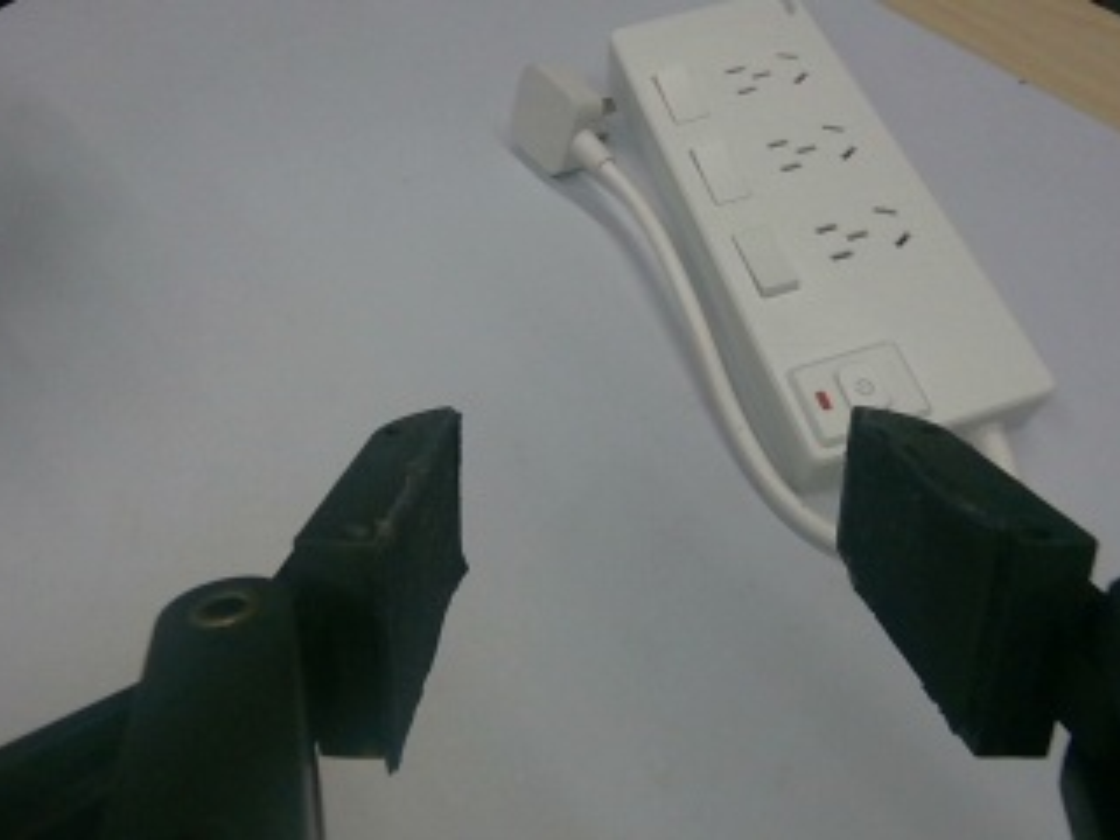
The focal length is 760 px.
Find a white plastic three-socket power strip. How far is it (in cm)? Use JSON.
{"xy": [859, 320], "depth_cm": 25.4}
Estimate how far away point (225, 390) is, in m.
0.29
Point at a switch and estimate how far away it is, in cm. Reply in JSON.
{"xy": [673, 82], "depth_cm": 30.8}
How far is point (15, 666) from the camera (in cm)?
24.6
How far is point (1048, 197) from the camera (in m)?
0.30
